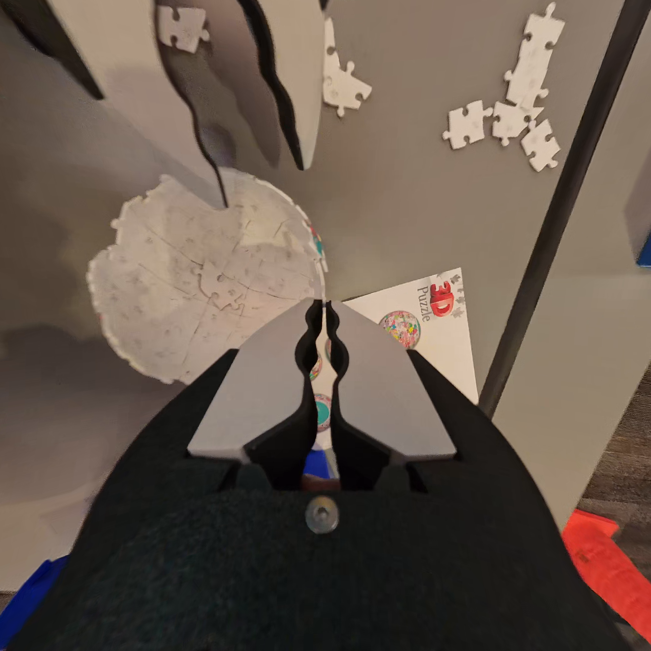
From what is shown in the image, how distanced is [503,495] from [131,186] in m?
0.283

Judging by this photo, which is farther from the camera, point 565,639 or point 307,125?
point 307,125

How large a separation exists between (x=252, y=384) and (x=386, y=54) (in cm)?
26.2

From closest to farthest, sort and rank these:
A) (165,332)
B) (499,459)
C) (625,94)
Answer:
(499,459) → (165,332) → (625,94)

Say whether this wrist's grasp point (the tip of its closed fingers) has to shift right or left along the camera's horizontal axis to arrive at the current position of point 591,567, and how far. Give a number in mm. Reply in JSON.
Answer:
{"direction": "right", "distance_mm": 1119}

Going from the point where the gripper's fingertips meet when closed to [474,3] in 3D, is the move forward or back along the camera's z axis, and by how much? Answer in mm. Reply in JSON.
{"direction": "forward", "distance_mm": 58}

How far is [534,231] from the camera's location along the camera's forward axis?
25.0cm

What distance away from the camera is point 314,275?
163 mm

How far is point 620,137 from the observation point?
0.769 feet

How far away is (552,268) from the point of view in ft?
0.855

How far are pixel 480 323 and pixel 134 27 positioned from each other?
295 millimetres

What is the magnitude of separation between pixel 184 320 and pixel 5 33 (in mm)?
224

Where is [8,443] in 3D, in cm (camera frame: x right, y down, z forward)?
(-30.0, 11.2, 25.8)

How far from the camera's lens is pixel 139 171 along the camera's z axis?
8.28 inches

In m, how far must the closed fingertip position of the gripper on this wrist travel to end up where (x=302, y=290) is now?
0.080

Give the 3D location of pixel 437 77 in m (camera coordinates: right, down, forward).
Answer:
(0.087, -0.192, 0.211)

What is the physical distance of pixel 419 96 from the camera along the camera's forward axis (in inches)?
8.41

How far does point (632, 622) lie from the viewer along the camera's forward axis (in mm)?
1017

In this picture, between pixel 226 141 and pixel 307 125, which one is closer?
pixel 307 125

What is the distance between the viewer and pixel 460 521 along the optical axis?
1.91 inches

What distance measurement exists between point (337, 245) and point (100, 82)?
0.173 m

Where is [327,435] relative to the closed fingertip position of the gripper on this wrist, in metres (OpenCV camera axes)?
(0.002, 0.126, 0.144)

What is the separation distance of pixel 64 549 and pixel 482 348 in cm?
49.5

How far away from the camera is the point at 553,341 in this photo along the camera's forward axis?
0.282 meters

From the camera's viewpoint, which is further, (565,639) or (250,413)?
(250,413)

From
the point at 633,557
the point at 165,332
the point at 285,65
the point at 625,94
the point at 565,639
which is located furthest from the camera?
the point at 633,557

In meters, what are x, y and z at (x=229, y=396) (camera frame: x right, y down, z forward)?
(-0.027, 0.020, 0.077)
